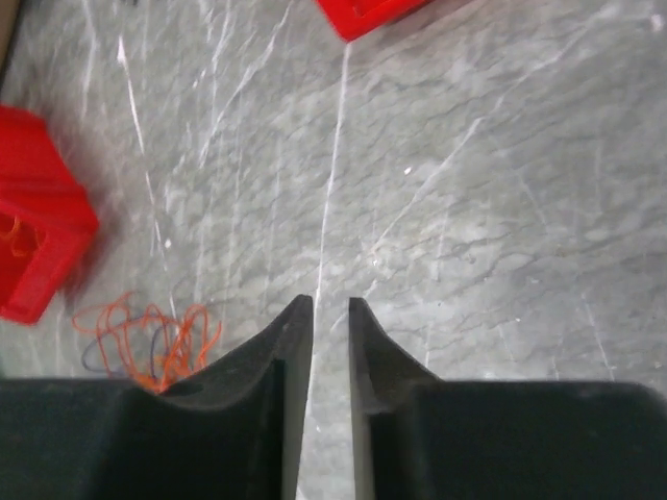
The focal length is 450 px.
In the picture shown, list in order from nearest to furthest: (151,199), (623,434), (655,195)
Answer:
(623,434), (655,195), (151,199)

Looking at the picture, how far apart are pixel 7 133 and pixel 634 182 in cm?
45.9

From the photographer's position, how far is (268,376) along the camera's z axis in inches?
3.17

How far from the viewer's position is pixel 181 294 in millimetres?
351

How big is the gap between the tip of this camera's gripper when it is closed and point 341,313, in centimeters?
13.3

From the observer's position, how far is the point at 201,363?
0.34m

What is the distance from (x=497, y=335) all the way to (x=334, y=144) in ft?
0.48

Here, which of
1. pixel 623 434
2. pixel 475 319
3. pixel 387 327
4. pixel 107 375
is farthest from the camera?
pixel 107 375

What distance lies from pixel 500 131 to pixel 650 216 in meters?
0.08

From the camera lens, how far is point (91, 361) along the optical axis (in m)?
0.42

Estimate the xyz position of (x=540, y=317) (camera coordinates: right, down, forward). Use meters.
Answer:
(0.104, 0.034, 0.223)

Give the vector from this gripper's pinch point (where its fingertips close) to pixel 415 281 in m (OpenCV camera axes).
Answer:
(0.048, 0.000, 0.106)

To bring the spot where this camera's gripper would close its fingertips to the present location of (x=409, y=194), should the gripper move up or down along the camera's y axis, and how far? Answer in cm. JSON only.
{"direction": "up", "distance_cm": 4.9}

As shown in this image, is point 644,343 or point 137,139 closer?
point 644,343

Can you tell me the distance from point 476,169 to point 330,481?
0.702ft

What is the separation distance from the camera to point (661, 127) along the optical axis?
19.4 cm

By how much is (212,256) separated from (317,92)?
14.0cm

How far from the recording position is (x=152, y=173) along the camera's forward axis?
360mm

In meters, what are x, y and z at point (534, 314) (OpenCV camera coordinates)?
(0.101, 0.032, 0.224)

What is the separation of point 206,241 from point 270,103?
110 millimetres

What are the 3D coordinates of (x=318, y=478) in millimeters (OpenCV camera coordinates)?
(-10, 150, 296)

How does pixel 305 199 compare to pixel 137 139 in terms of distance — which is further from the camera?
pixel 137 139

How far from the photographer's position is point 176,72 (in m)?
0.34

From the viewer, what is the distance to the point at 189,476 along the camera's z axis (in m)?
0.04

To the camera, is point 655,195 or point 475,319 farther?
point 475,319

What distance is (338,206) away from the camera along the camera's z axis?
0.28 m

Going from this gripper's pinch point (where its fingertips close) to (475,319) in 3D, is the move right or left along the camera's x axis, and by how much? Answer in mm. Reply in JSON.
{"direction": "right", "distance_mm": 78}
